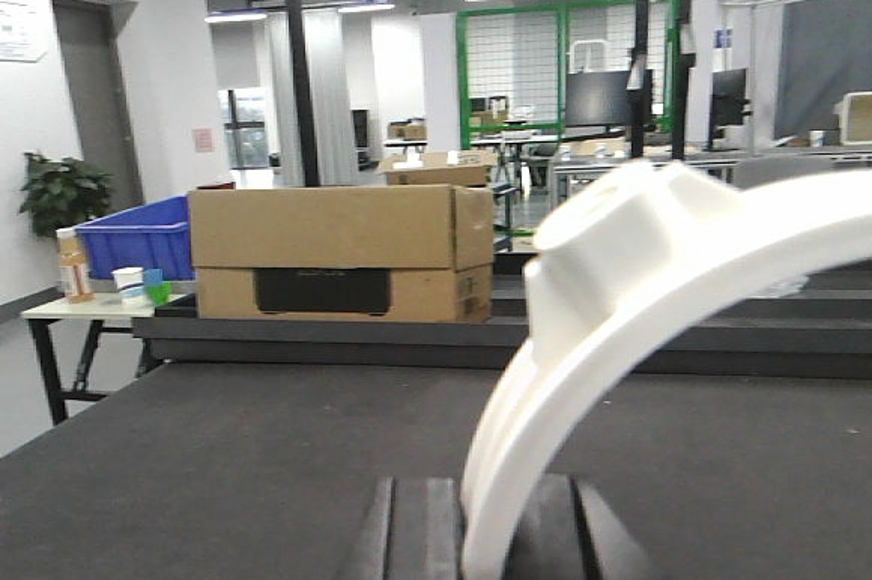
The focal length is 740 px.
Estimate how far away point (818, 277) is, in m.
1.591
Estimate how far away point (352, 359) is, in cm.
120.6
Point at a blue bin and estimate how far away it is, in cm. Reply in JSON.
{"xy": [148, 236], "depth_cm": 188.0}
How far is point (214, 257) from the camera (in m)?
1.224
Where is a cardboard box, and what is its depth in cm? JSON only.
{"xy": [298, 254], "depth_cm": 118.8}
